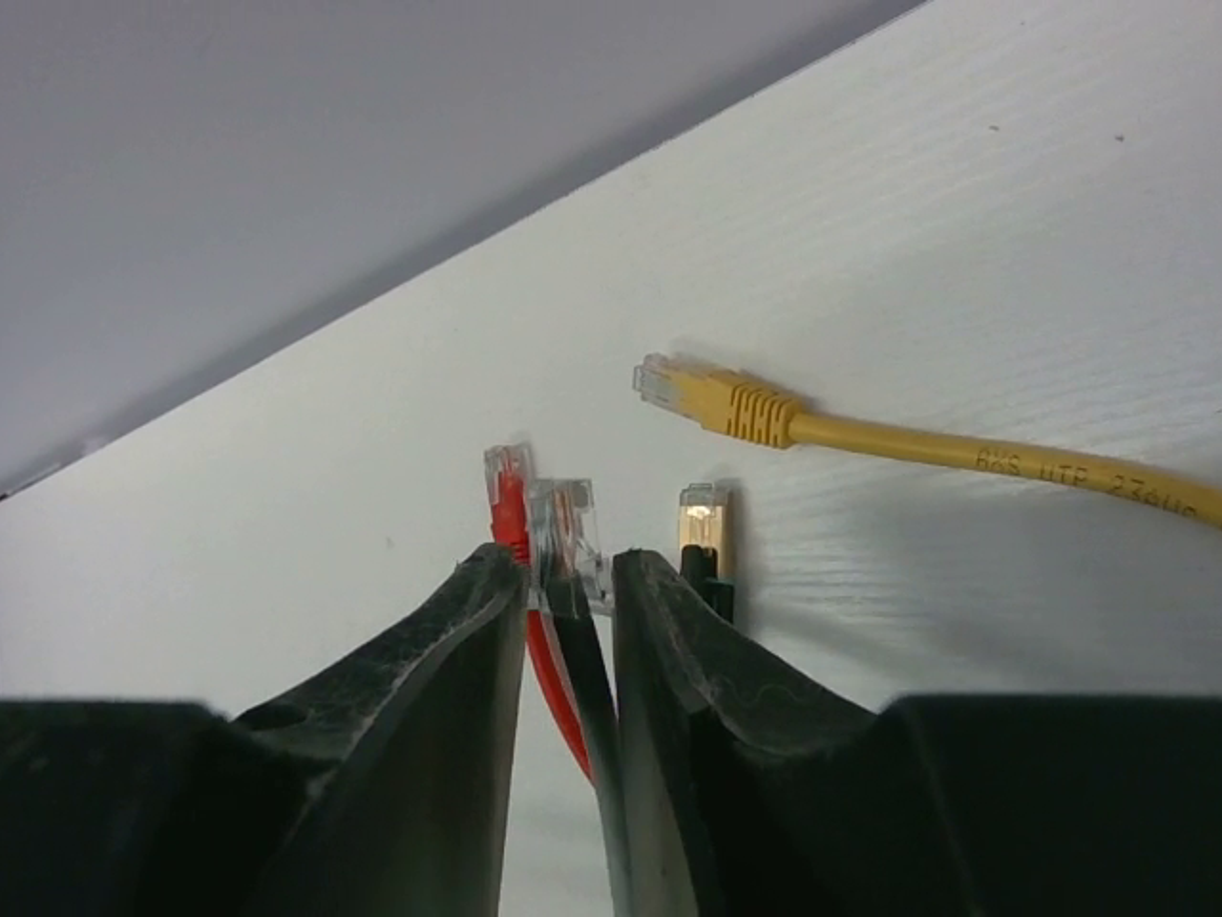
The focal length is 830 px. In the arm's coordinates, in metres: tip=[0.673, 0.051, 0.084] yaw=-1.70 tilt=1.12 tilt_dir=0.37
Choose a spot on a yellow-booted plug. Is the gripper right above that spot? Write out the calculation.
Yellow-booted plug: pixel (737, 405)
Spot straight below the gripper: (757, 543)
Gap right in the picture ~ 0.000 m
Gap up in the picture ~ 0.032 m
Picture right, in the arm's axes = (cos(yaw), sin(yaw)) = (cos(-1.70), sin(-1.70)) = (-0.129, -0.992)
Picture up, in the arm's axes = (-sin(yaw), cos(yaw)) = (0.992, -0.129)
Move = gap right * picture right + gap up * picture up = 0.000 * (-0.129, -0.992) + 0.032 * (0.992, -0.129) = (0.032, -0.004) m
New position = tip + move = (0.673, 0.051) + (0.032, -0.004) = (0.705, 0.047) m
Distance to move = sqrt(0.032**2 + (-0.004)**2) = 0.032 m
Lined up (within 0.02 m)? 0.032 >= 0.02, so no
